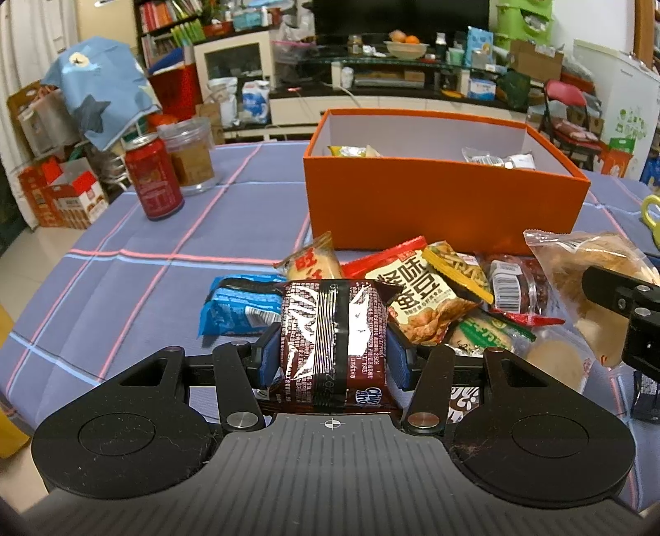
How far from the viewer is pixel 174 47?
1.495m

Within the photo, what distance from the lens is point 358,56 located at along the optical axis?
1320mm

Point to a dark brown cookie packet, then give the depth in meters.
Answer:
[335,342], 0.128 meters

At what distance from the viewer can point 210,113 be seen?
4.666 ft

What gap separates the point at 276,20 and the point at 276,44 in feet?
0.667

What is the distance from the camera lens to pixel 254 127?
1532 millimetres

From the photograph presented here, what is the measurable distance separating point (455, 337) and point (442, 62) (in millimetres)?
1568

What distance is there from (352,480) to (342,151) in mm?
335

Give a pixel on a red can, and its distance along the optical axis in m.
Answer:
(153, 177), 0.342 m

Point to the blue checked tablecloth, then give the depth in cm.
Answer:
[124,268], 30.8 cm

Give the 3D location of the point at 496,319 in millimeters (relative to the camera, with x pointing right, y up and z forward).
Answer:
(124, -46, 213)

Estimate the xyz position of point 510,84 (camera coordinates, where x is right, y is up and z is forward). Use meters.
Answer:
(0.859, 0.864, 1.163)

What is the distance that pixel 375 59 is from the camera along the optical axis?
4.263ft

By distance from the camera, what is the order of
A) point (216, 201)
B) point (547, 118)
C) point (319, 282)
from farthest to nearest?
point (547, 118), point (216, 201), point (319, 282)

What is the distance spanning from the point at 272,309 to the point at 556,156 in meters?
0.344

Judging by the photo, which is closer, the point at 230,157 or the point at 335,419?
the point at 335,419

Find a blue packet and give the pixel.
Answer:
[237, 305]

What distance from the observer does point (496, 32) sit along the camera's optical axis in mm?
1358

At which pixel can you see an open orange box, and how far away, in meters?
(441, 202), 0.258 meters

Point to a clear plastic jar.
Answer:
[192, 155]

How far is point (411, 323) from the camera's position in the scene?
0.682 ft

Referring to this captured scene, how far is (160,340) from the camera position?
0.235 metres

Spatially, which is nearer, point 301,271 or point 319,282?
point 319,282
